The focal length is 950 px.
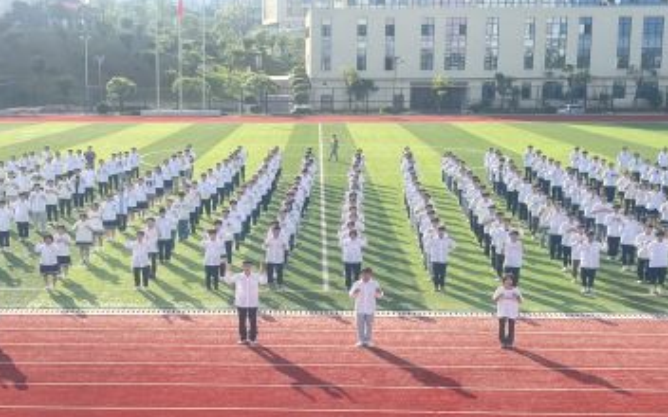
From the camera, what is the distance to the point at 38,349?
47.7 feet

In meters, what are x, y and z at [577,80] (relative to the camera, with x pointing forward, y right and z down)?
(75.12, 18.61, -9.82)

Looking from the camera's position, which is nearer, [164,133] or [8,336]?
[8,336]

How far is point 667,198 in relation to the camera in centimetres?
2684

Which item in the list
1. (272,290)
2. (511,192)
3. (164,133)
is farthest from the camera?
(164,133)

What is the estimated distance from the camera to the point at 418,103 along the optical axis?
7613 centimetres

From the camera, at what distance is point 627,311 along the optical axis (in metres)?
17.7

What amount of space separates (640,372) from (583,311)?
3.63 metres

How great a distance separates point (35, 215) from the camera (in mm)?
24189

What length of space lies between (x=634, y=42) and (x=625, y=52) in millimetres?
1072

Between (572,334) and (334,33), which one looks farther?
(334,33)

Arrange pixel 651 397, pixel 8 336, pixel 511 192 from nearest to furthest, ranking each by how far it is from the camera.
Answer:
1. pixel 651 397
2. pixel 8 336
3. pixel 511 192

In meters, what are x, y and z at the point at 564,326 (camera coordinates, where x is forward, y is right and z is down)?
(16.55, 3.90, 2.03)

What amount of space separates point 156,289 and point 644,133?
41852mm

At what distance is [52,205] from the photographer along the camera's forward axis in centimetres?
2487

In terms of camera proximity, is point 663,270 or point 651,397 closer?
point 651,397

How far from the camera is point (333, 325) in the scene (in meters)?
16.3

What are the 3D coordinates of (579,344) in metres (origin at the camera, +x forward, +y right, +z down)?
(15.49, 3.89, 2.17)

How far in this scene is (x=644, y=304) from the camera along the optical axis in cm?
1826

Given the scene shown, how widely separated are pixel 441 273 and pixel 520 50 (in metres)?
61.6

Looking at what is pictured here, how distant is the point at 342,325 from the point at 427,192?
50.2ft

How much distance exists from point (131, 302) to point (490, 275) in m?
7.63

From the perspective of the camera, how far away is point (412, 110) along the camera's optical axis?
7481cm
